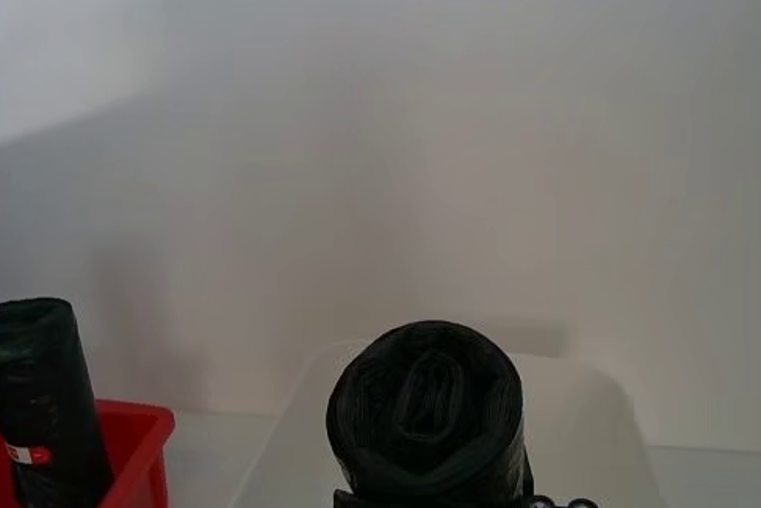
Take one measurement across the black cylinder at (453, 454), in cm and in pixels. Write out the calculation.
Real size ≈ 3.6 cm
Endpoints: (341, 464), (524, 448)
Size in the image = sqrt((524 - 341)^2 + (464 - 448)^2) = 184 px
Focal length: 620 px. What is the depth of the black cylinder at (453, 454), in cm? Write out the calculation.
Depth = focal length * real size / size in the image = 620 * 3.6 / 184 = 12.1 cm
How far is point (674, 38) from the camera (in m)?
0.380
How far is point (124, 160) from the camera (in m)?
0.433
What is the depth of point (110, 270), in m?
0.465
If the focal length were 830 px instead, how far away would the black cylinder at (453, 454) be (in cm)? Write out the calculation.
Depth = focal length * real size / size in the image = 830 * 3.6 / 184 = 16.2 cm
